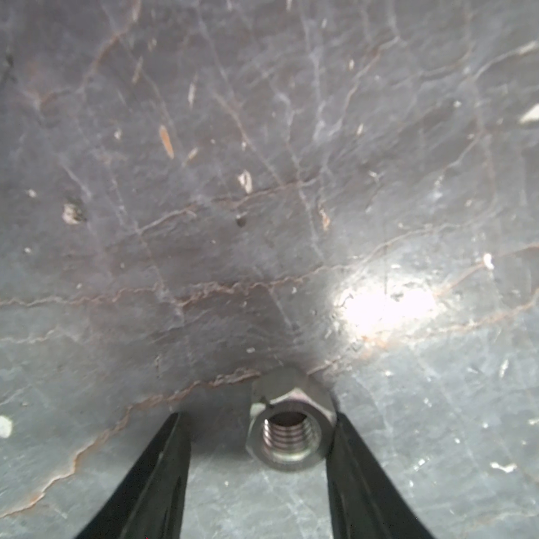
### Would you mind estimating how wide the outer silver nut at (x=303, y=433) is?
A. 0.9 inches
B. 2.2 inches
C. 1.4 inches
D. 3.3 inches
A.

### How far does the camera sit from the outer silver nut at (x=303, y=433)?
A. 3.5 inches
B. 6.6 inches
A.

